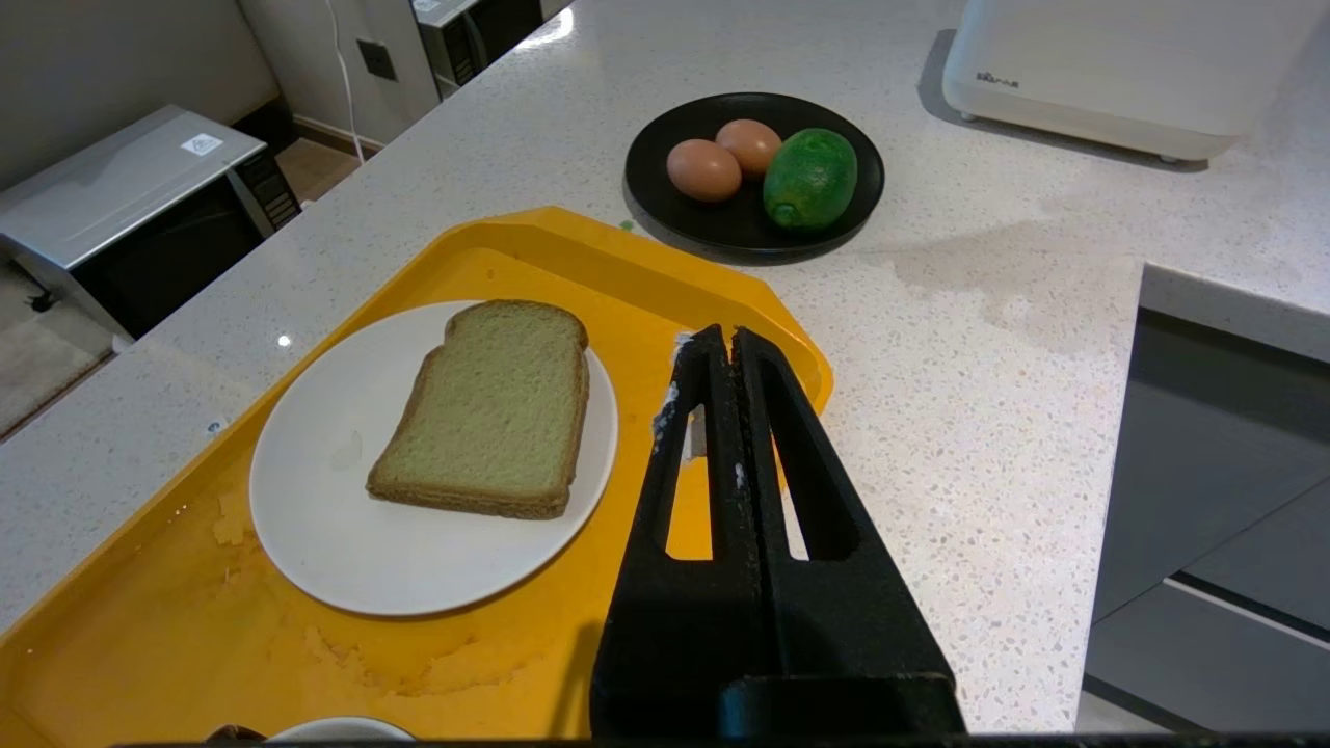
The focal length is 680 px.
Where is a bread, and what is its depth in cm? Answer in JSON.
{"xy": [483, 406], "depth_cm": 38.8}
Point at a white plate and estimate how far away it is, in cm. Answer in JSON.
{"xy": [344, 539], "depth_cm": 35.6}
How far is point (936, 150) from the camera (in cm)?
57.4
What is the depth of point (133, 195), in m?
1.449
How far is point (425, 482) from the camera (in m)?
0.362
